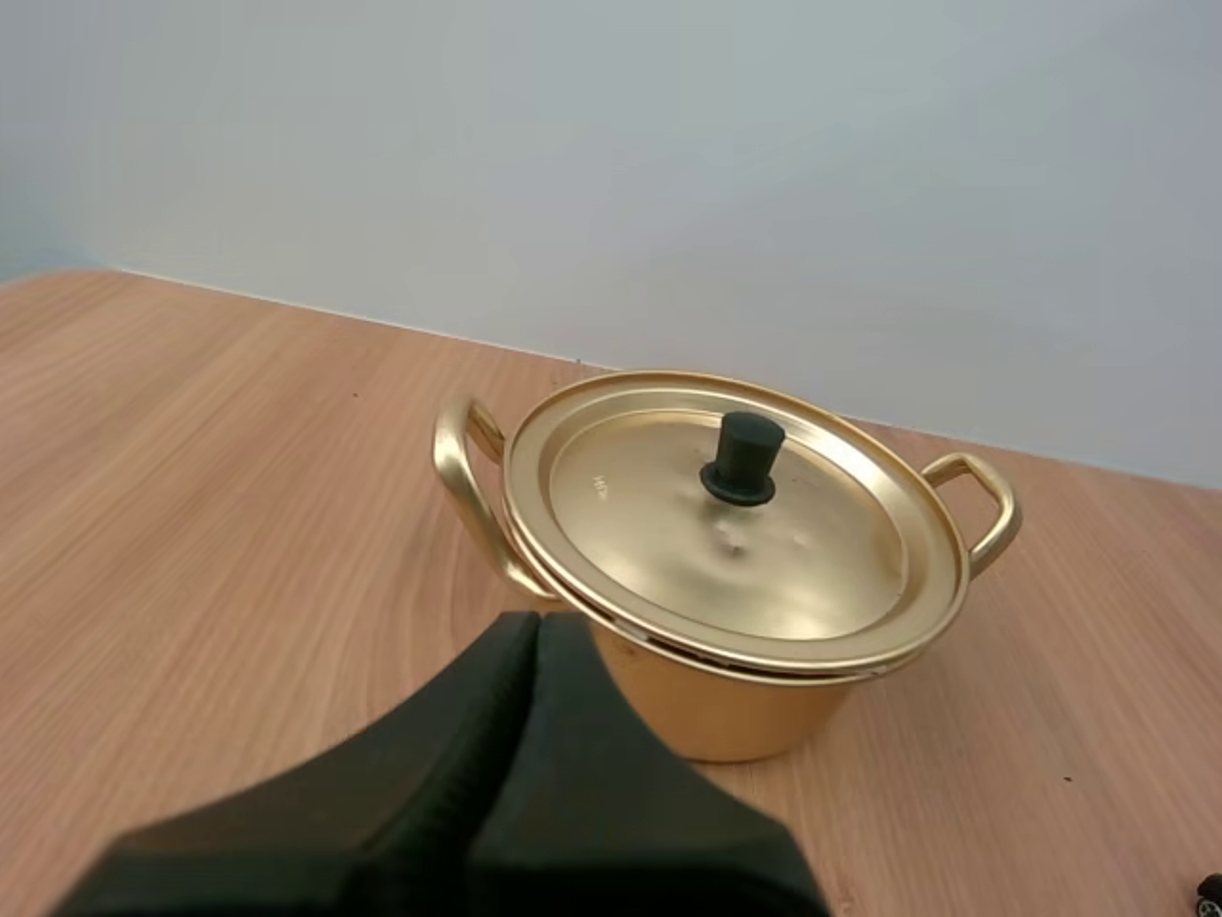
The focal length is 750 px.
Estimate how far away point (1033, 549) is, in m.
0.415
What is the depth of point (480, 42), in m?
0.388
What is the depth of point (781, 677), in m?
0.207
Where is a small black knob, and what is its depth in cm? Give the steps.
Location: (736, 478)
Edges: (734, 503), (750, 412)
Apparent size = √((750 - 734)² + (503 - 412)²) = 92 px
True size ≈ 3.2 cm
Depth = focal length × true size / apparent size = 750 × 3.2 / 92 = 26.1 cm
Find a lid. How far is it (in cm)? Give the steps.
Location: (718, 514)
Edges: (506, 462), (965, 587)
Apparent size = √((965 - 506)² + (587 - 462)²) = 476 px
True size ≈ 16.2 cm
Depth = focal length × true size / apparent size = 750 × 16.2 / 476 = 25.5 cm
